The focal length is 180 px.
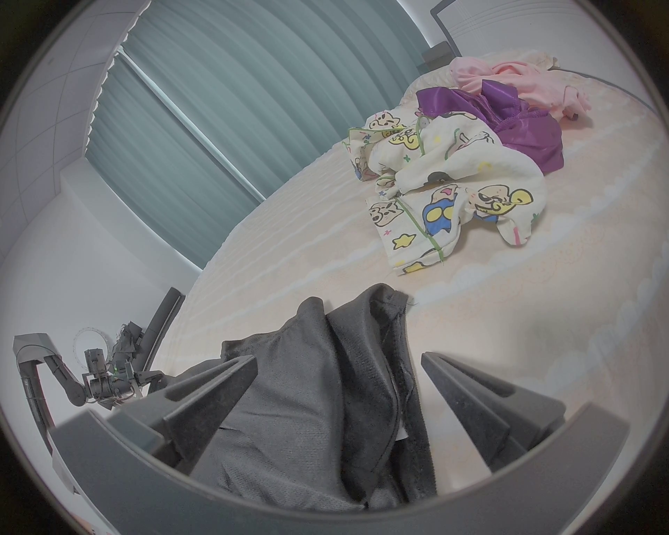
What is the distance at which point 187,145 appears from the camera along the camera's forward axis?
1098mm

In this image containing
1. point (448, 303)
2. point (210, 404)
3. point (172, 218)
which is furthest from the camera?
point (172, 218)

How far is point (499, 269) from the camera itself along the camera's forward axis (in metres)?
0.09

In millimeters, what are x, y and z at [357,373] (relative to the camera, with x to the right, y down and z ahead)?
(15, 68, 106)

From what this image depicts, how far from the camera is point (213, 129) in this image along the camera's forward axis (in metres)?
1.06

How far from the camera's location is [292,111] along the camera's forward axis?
102.9cm

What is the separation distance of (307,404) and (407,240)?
15.6cm

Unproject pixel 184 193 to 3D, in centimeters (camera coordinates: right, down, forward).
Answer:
(-150.1, -74.5, 140.8)

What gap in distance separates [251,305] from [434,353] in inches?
10.55

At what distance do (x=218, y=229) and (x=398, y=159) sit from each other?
2.08 m

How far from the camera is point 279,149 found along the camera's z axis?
122.7 cm

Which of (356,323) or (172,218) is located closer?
(356,323)

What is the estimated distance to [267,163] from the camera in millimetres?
1305

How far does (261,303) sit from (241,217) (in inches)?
67.54

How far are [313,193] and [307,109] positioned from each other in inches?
42.86

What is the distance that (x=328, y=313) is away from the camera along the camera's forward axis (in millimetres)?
155

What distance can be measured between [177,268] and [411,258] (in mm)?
2738

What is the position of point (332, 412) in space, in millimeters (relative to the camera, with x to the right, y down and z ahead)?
(-1, 91, 95)

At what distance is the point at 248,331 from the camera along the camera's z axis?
23.2 centimetres

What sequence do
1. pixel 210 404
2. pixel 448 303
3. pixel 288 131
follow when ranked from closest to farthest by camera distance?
pixel 210 404, pixel 448 303, pixel 288 131

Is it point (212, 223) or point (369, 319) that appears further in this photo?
point (212, 223)

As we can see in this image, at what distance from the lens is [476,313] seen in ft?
0.29

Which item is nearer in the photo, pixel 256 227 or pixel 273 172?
pixel 256 227
